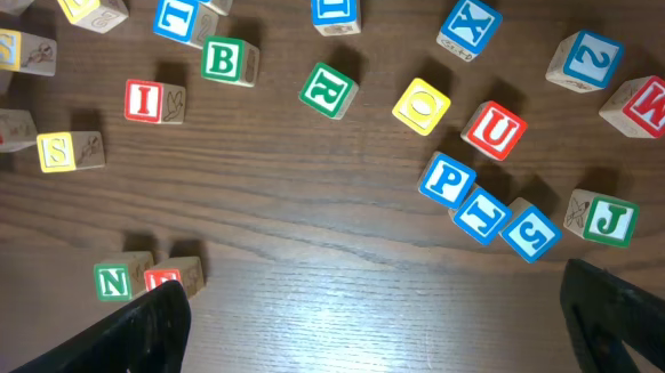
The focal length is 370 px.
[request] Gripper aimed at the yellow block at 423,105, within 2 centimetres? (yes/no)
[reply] no
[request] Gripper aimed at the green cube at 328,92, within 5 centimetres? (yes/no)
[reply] yes
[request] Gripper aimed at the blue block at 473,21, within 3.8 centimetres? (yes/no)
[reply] no
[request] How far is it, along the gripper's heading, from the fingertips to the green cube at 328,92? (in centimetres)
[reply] Approx. 18.3 centimetres.
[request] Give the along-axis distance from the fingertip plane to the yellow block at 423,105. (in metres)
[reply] Still 0.173 metres.
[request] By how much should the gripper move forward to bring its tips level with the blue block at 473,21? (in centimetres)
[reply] About 18.7 centimetres, forward only.
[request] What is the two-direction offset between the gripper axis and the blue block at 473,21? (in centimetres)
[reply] Move the gripper 7.2 centimetres right and 5.7 centimetres up.
